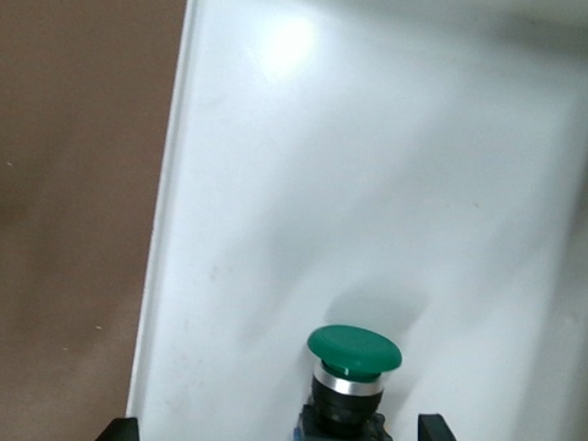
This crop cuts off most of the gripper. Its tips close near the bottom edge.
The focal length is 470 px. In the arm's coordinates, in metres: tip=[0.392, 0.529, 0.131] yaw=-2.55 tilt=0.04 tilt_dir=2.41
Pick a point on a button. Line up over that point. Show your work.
Button: at (342, 429)
Where the gripper would land: (283, 368)
Error right in the image ≈ 0.024 m
Error up in the image ≈ -0.014 m
Image right, in the arm's axes = (cos(yaw), sin(yaw)) = (cos(-2.55), sin(-2.55)) = (-0.830, -0.558)
Image up, in the arm's axes = (-sin(yaw), cos(yaw)) = (0.558, -0.830)
Move = error right × image right + error up × image up = 0.024 × (-0.830, -0.558) + (-0.014) × (0.558, -0.830) = (-0.028, -0.002) m
Target = tip + move = (0.392, 0.529) + (-0.028, -0.002) = (0.364, 0.527) m
Distance to move = √((-0.028)² + (-0.002)²) = 0.028 m
Lined up before the move (within 0.02 m)? 0.028 ≥ 0.02, so no
